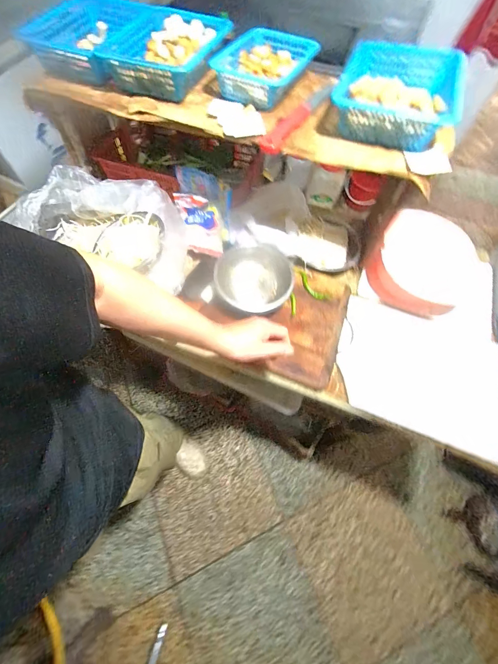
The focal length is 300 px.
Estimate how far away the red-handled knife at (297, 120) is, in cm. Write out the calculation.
Edge pixels: (260, 151), (334, 83)
True size across the line of sight ≈ 19.5 cm
Apparent size = √((334 - 260)² + (151 - 83)²) = 100 px
Distance from the camera = focal length · true size / apparent size = 300 · 19.5 / 100 = 58.5 cm
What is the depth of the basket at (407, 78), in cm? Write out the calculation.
Edge pixels: (330, 96), (464, 96)
True size across the line of sight ≈ 25.5 cm
Apparent size = 464 - 330 = 134 px
Distance from the camera = focal length · true size / apparent size = 300 · 25.5 / 134 = 57.1 cm
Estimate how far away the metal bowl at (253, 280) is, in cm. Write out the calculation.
Edge pixels: (213, 280), (294, 280)
True size across the line of sight ≈ 19.4 cm
Apparent size = 294 - 213 = 81 px
Distance from the camera = focal length · true size / apparent size = 300 · 19.4 / 81 = 71.9 cm
